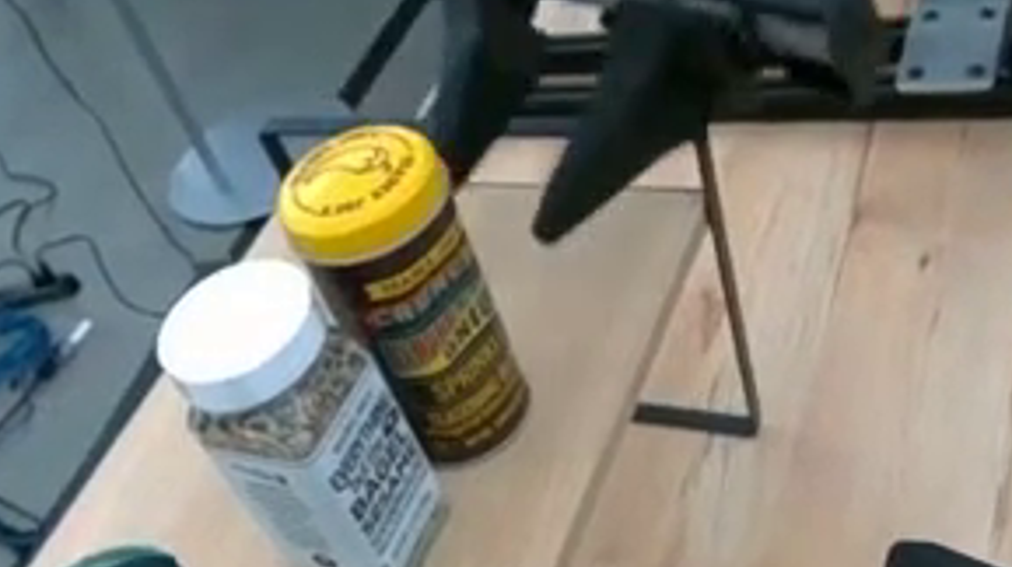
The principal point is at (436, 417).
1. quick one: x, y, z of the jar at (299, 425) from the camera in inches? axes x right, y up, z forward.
(-1.4, -0.1, 12.0)
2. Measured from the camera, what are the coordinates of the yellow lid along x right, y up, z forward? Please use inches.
(-0.8, 2.6, 12.8)
